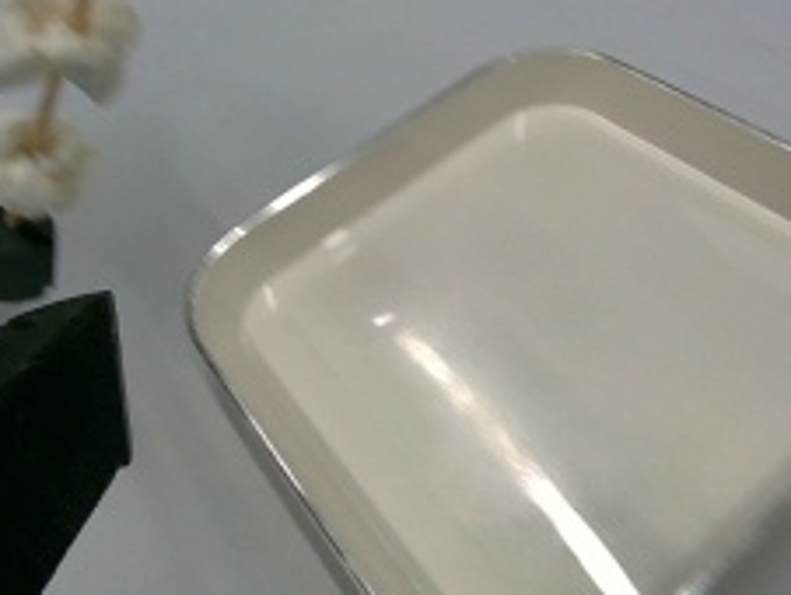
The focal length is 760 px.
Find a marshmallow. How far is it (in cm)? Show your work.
Position in the image: (33, 162)
Opposite edges: (35, 131), (35, 218)
Size in pixels = 218 - 131 = 87 px
Actual size: about 1.8 cm
Depth = focal length * actual size / size in pixels = 760 * 1.8 / 87 = 15.7 cm
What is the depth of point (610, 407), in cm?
17.8
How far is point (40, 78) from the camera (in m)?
0.137
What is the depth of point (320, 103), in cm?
28.8
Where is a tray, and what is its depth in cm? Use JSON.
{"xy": [523, 323], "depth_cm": 19.9}
